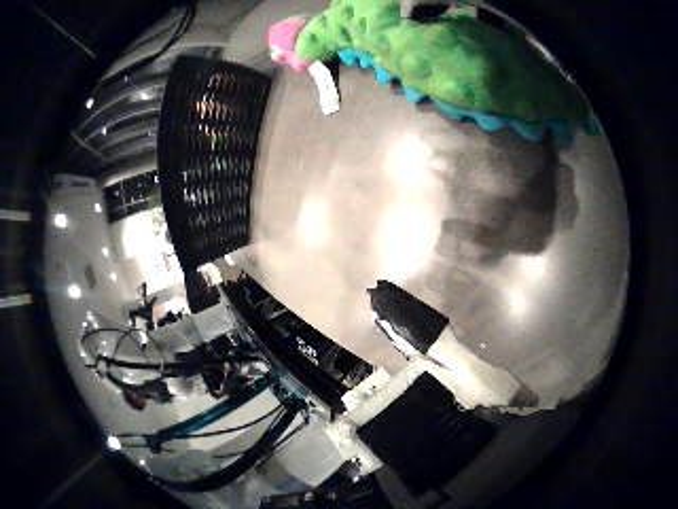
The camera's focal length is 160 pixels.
Question: Is pixel (295, 217) more than 3 inches from where the picture was taken?
Answer: Yes.

Question: Say whether pixel (242, 319) is located less than 28 inches from the camera that shot this.
Answer: Yes.

Question: Camera-to-pixel (448, 268) range (inches)?
Answer: 3.7

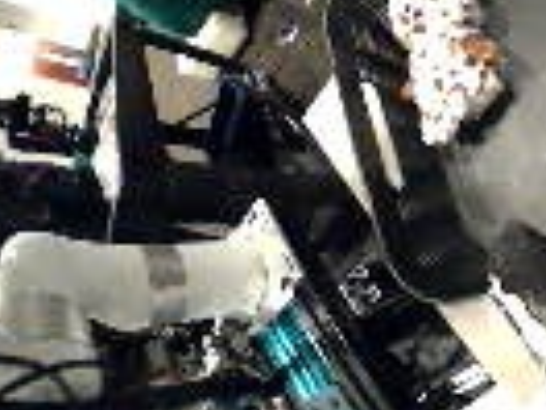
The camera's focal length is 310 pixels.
Question: Is pixel (523, 142) more than 5 inches from where the picture was taken?
Answer: Yes.

Question: Say whether pixel (241, 366) is located less than 46 inches from the camera that shot this.
Answer: Yes.

Question: Camera-to-pixel (411, 262) range (inches)?
Answer: 8.6

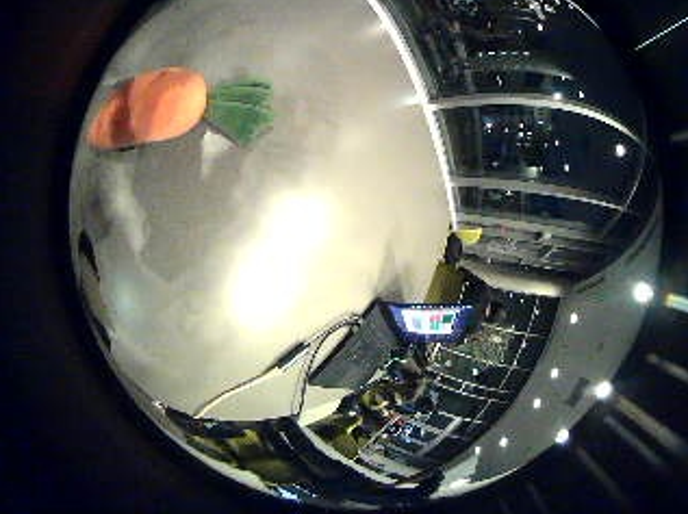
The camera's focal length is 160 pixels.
Question: Is pixel (478, 83) more than 10 inches from where the picture was taken?
Answer: Yes.

Question: Say whether pixel (300, 100) is located less than 10 inches from the camera that shot this.
Answer: Yes.

Question: Camera-to-pixel (317, 220) range (inches)?
Answer: 8.9

